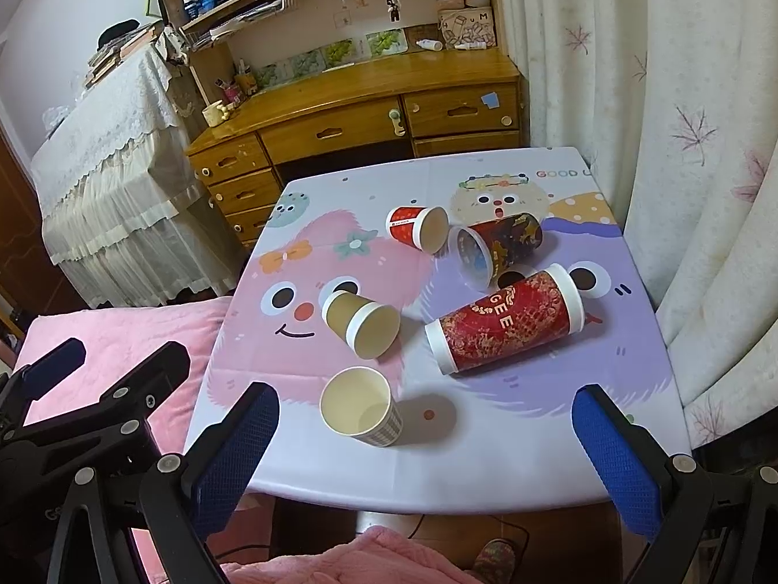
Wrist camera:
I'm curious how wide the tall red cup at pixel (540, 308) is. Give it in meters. 0.072
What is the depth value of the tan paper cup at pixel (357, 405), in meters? 0.396
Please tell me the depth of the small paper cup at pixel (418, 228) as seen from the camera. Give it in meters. 0.514
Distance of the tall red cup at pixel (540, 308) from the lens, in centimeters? 37.2
